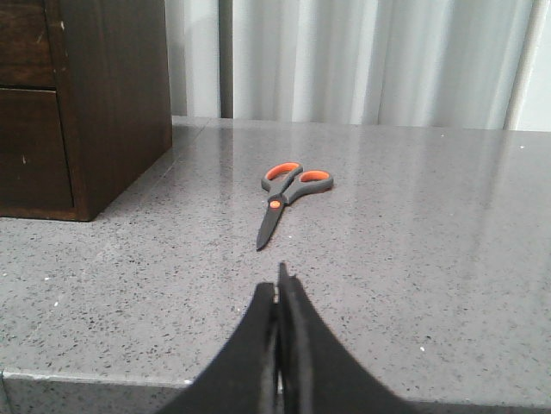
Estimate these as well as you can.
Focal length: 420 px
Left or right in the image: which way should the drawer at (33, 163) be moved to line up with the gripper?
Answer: right
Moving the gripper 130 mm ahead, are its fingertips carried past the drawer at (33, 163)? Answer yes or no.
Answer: no
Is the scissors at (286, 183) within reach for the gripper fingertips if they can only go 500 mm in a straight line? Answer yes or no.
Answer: yes
